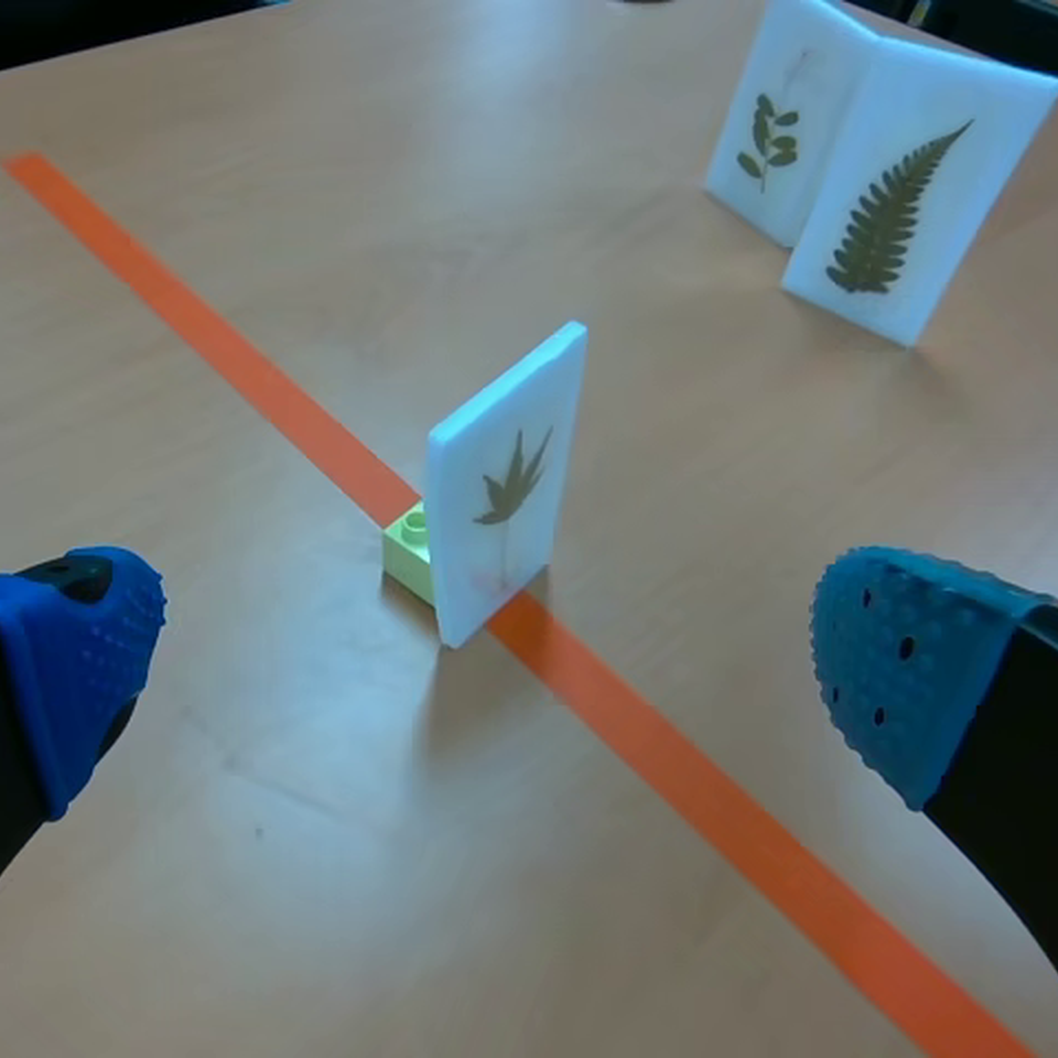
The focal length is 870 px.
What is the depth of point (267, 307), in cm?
35.8
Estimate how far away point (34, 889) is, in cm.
21.4
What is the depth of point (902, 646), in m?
0.091
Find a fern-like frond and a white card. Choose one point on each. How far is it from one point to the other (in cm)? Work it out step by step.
Fern-like frond: at (869, 258), depth ≈ 36.5 cm
White card: at (812, 54), depth ≈ 37.3 cm
Difference in the image plane ≈ 9.4 cm
Depth difference = 37.3 - 36.5 = 0.8 cm
Total distance = √(difference in the image plane² + depth difference²) = √(9.4² + 0.8²) = 9.4 cm
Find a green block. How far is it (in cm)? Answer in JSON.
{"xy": [404, 538], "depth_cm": 26.7}
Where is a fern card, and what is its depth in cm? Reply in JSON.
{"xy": [497, 452], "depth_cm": 21.1}
